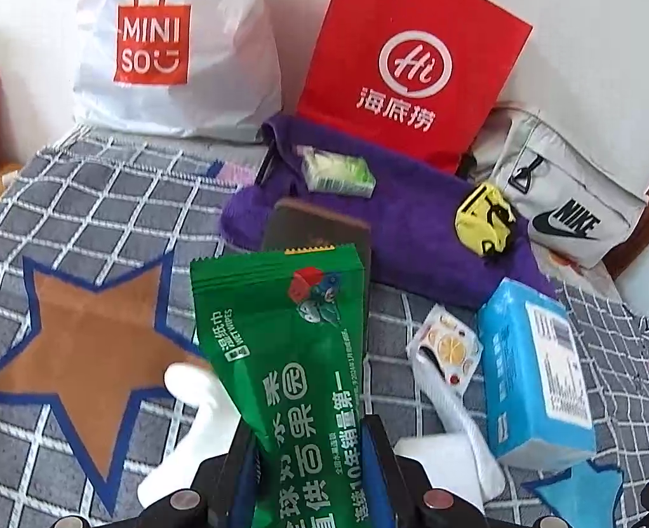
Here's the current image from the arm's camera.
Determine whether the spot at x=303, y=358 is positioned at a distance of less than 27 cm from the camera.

Yes.

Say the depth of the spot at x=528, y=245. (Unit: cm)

45.3 cm.

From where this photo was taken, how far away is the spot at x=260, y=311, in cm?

10.7 cm.

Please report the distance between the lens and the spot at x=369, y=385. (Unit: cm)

27.6 cm.

